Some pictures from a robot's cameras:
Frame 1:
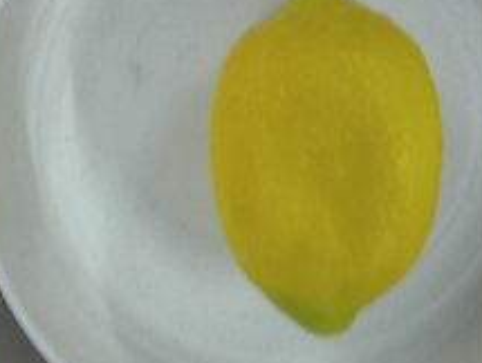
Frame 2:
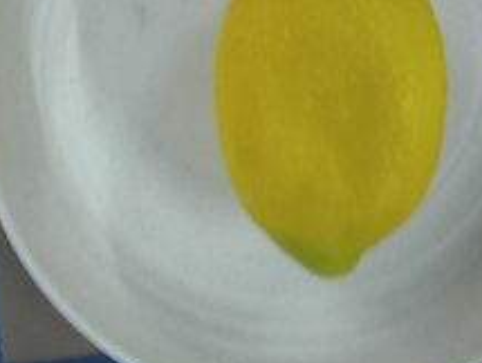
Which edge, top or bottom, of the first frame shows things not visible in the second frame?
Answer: top
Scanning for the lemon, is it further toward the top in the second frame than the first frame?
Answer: yes
